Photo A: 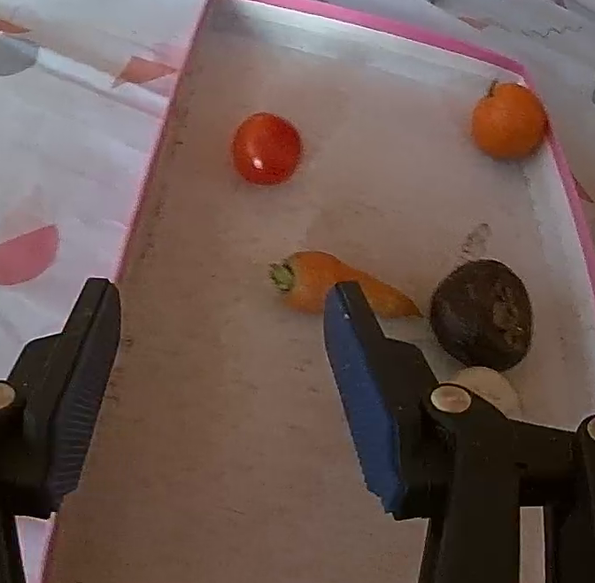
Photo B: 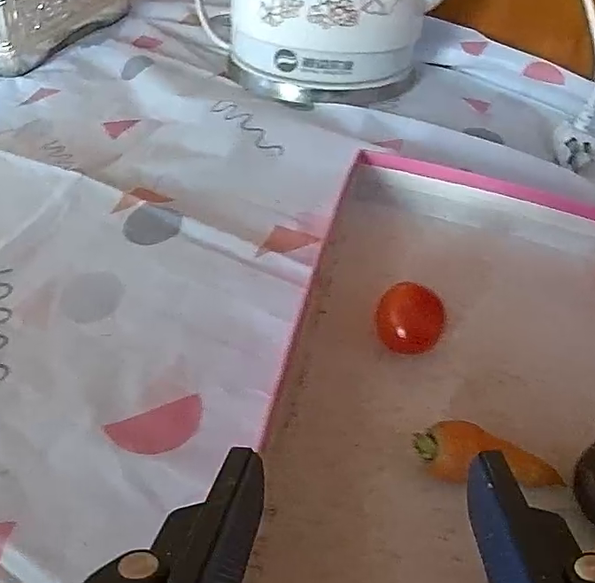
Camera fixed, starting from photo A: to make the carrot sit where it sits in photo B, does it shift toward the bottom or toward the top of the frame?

Toward the bottom

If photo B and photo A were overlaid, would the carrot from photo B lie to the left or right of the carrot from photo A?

Right

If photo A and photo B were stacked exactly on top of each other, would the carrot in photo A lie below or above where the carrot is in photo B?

Above

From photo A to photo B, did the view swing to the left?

Yes

